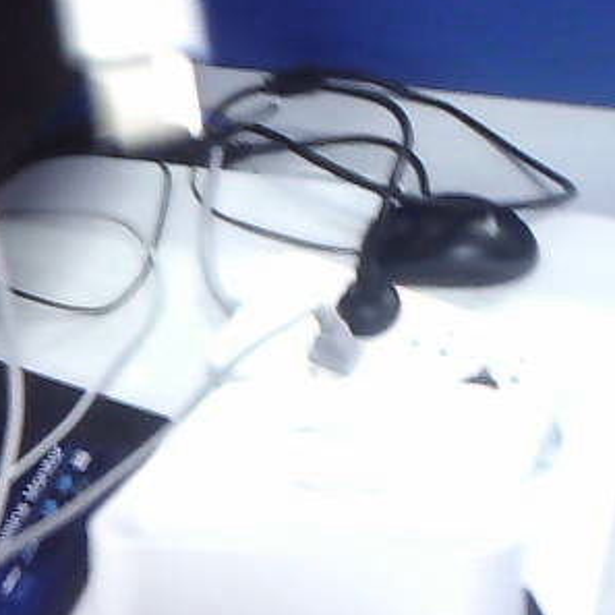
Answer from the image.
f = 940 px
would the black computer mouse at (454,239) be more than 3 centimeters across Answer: yes
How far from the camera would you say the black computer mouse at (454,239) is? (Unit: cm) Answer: Roughly 56.8 centimeters from the viewpoint.
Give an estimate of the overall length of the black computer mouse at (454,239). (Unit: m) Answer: Somewhere around 0.104 meters.
